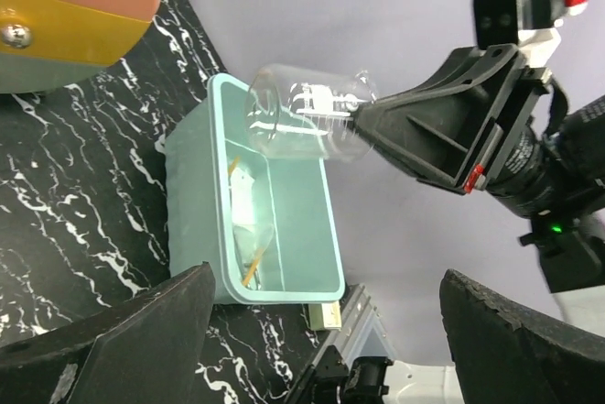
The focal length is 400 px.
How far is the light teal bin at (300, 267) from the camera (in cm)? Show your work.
Physical span ≈ 22.9 cm
Edge pixels: (168, 193), (327, 186)
Apparent span = √((327 - 168)² + (193 - 186)²) = 159 px
Distance from the camera = focal length · physical span / apparent span = 400 · 22.9 / 159 = 57.6 cm
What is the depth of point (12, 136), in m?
0.411
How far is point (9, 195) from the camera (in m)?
0.393
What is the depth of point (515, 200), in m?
0.322
